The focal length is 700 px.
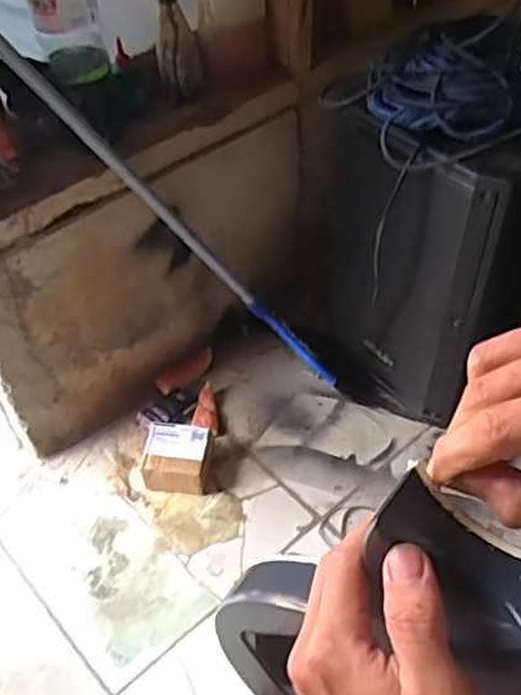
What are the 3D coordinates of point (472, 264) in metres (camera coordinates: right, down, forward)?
(0.296, -0.114, 0.991)

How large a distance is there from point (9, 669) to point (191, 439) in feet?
1.383

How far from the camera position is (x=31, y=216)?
0.956 meters

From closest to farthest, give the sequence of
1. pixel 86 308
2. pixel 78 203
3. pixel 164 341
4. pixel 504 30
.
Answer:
pixel 504 30
pixel 78 203
pixel 86 308
pixel 164 341

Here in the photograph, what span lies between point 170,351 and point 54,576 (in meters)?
0.431

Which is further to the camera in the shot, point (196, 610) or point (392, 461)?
point (392, 461)

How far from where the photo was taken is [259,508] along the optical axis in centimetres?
111.4

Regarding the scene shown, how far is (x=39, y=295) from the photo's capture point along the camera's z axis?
1.032m

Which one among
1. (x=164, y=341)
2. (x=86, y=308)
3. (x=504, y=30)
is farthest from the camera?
(x=164, y=341)

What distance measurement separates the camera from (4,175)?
3.085 ft

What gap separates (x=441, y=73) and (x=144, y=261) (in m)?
0.519

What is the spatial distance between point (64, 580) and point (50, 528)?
3.70 inches

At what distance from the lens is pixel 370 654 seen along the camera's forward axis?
0.287 meters

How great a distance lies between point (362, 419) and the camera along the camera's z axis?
1220 millimetres

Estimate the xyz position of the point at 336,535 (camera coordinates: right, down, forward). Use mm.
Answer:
(118, 292, 1077)

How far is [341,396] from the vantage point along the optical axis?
1238 mm

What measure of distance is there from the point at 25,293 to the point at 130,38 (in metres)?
0.746

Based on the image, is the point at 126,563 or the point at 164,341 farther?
the point at 164,341

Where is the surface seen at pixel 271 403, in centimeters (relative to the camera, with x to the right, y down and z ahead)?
(2.0, 10.2, 127.1)

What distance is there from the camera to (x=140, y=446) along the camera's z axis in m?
1.201

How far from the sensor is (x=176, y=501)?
112.3 centimetres

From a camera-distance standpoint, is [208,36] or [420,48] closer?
[420,48]

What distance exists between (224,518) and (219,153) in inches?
23.00
